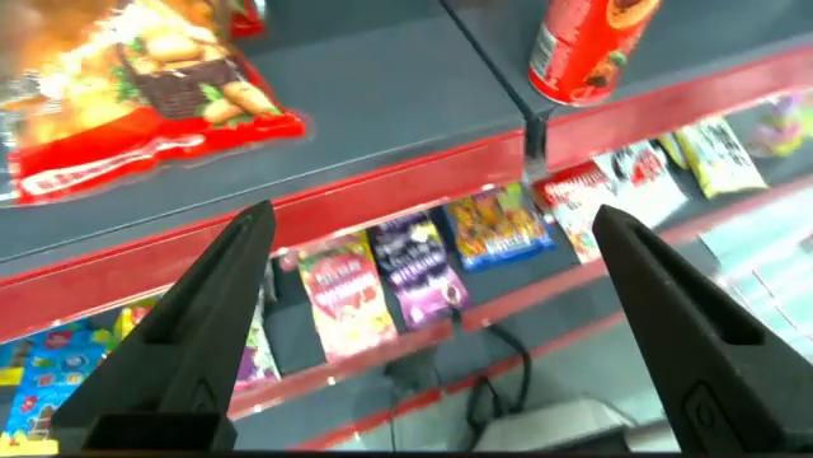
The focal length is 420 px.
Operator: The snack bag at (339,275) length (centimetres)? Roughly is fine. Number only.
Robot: 16
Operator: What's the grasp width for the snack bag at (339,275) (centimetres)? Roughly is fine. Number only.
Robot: 11
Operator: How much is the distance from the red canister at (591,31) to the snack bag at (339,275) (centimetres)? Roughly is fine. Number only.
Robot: 47
